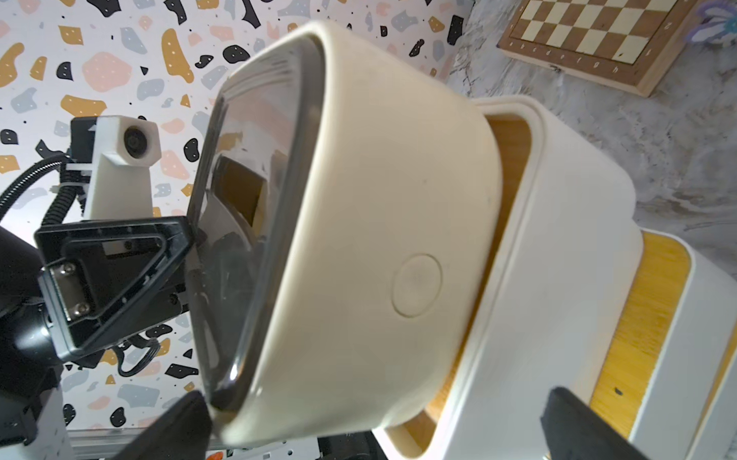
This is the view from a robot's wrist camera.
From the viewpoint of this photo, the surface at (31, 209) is 21.5 inches away.
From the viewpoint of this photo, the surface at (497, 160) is 4.2 inches away.
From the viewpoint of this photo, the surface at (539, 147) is 4.1 inches away.
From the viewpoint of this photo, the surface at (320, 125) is 3.1 inches away.
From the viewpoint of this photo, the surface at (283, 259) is 3.2 inches away.
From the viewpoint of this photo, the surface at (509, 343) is 4.7 inches away.
